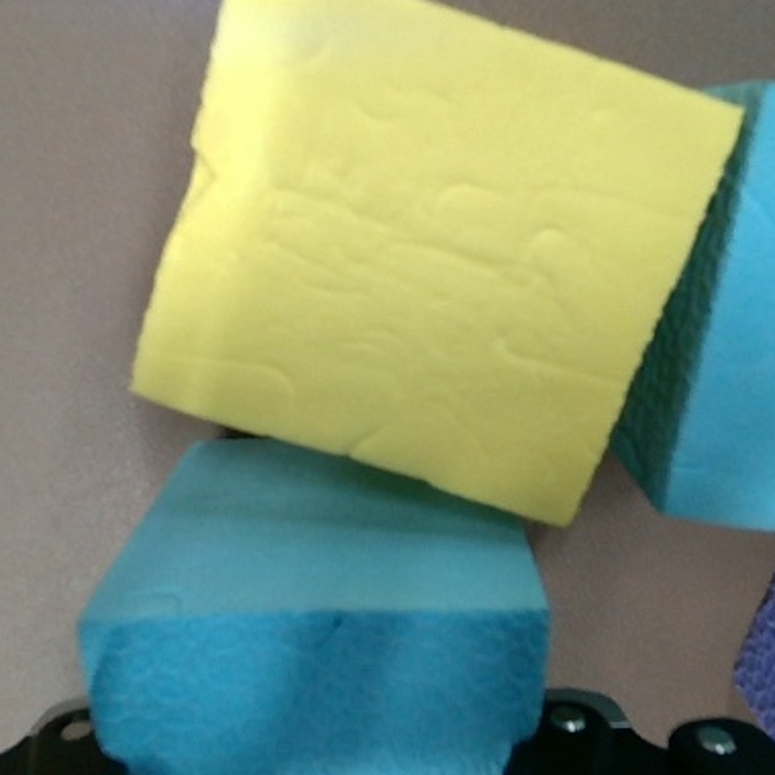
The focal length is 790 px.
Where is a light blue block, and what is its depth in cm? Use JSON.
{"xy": [315, 633], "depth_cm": 9.7}
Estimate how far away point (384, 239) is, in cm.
9.6
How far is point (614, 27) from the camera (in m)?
0.15
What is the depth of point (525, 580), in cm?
10.4
